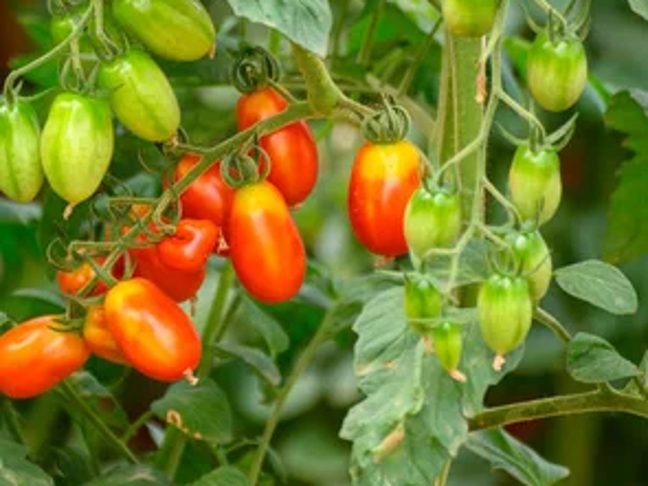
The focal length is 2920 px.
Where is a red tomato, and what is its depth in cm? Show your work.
Location: (282, 146)
Opposite edges: (255, 93), (308, 196)
Size in the image = √((308 - 255)² + (196 - 93)²) = 116 px
Actual size ≈ 4.2 cm
Depth = focal length × actual size / size in the image = 2920 × 4.2 / 116 = 105.7 cm
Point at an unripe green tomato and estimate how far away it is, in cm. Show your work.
Location: (77, 146)
Opposite edges: (73, 201), (80, 93)
Size in the image = √((80 - 73)² + (201 - 93)²) = 108 px
Actual size ≈ 3.6 cm
Depth = focal length × actual size / size in the image = 2920 × 3.6 / 108 = 97.3 cm
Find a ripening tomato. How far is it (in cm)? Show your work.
Location: (266, 245)
Opposite edges: (251, 185), (280, 302)
Size in the image = √((280 - 251)² + (302 - 185)²) = 121 px
Actual size ≈ 4.2 cm
Depth = focal length × actual size / size in the image = 2920 × 4.2 / 121 = 101.4 cm
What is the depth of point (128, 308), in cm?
101.4
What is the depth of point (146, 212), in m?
1.041
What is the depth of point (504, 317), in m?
0.897
